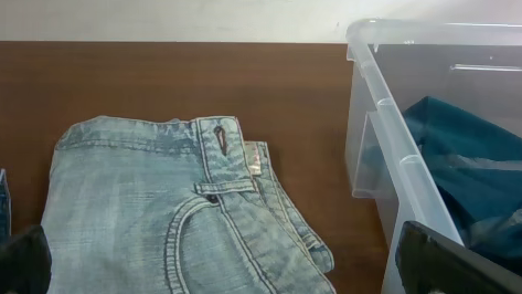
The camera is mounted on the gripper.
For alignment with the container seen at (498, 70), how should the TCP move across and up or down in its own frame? 0.245 m to the right, then 0.031 m down
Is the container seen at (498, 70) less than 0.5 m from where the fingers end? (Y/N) Y
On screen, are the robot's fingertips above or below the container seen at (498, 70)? below
